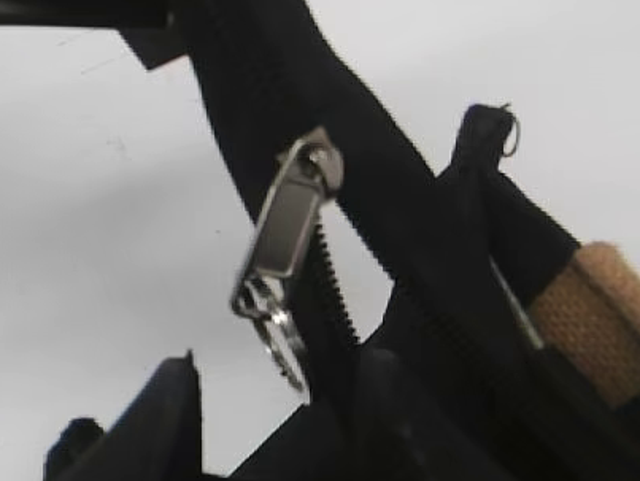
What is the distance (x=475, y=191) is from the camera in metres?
0.153

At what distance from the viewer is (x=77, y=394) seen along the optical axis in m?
0.327

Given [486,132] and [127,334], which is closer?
[486,132]

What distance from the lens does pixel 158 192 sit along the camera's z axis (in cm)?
37.4

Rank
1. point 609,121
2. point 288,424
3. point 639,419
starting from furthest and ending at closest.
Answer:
point 609,121 > point 288,424 > point 639,419

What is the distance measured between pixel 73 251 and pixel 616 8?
0.992 ft

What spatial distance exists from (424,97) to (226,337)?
158mm

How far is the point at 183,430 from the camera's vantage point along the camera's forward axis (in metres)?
0.097

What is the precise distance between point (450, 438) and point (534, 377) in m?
0.046

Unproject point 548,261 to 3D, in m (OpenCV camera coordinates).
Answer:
(0.044, 0.004, 0.152)

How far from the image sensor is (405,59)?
1.333 ft

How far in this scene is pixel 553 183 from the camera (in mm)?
368

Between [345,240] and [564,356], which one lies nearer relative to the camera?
[564,356]

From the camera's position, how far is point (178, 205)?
0.370 meters

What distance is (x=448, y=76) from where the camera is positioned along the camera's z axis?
0.400 m

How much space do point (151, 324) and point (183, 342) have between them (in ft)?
0.056

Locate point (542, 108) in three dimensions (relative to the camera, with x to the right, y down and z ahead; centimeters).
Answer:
(10.8, -6.4, 38.9)

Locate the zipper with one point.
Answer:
(281, 246)
